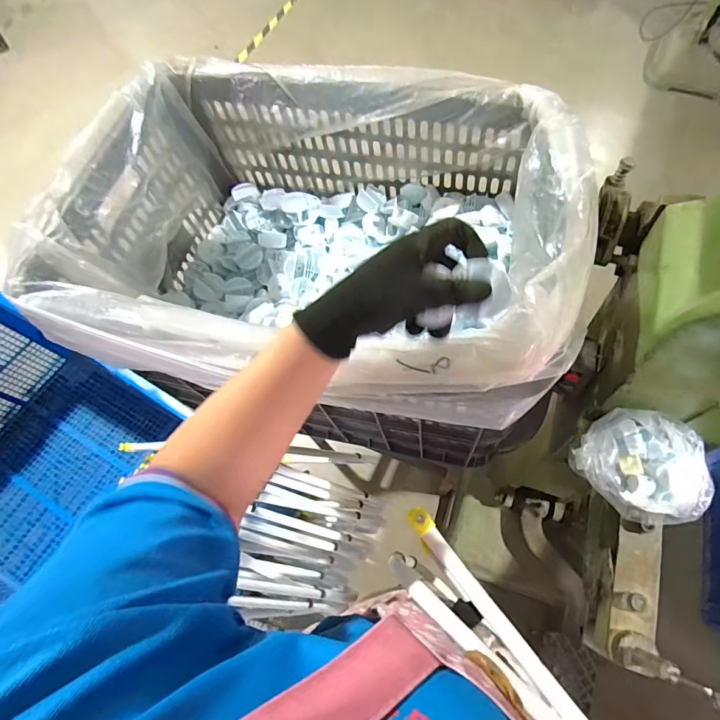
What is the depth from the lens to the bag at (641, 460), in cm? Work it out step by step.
Edge pixels: (570, 467), (708, 467)
Actual size across the line of sight ≈ 15.7 cm
Apparent size = 708 - 570 = 138 px
Focal length ≈ 430 px
Depth = focal length × actual size / apparent size = 430 × 15.7 / 138 = 48.9 cm
